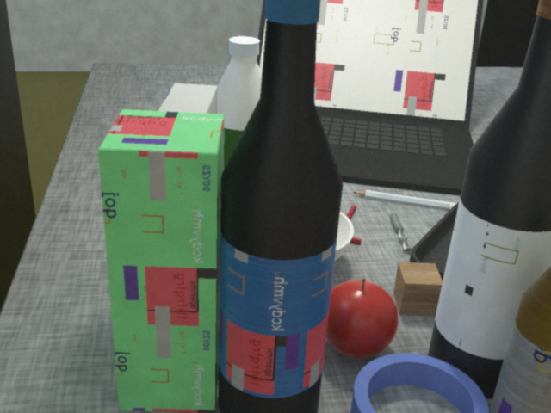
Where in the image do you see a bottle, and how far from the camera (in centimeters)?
(278, 231), 37.6 centimeters

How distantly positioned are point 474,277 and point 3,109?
0.986 m

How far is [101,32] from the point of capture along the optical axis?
11.460ft

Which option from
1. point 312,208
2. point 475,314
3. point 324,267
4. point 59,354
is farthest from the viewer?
point 59,354

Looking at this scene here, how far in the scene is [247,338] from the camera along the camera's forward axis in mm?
417

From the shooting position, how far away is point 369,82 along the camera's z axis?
1039mm

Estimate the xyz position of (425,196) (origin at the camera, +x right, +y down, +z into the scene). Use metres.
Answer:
(0.190, -0.013, 0.816)

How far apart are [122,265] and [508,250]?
10.20 inches

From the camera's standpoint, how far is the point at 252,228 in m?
0.379

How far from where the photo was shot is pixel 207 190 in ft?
1.275

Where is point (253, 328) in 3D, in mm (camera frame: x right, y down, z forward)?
(-14, 78, 411)

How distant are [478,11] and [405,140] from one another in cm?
26.2

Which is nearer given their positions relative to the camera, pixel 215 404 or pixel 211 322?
pixel 211 322

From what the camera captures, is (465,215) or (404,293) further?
(404,293)

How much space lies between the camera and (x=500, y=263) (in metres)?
0.447

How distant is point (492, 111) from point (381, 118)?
23.6 centimetres

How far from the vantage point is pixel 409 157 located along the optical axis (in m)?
0.897

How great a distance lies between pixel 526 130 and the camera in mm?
416

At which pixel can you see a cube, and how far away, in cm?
[417,288], 57.9 cm
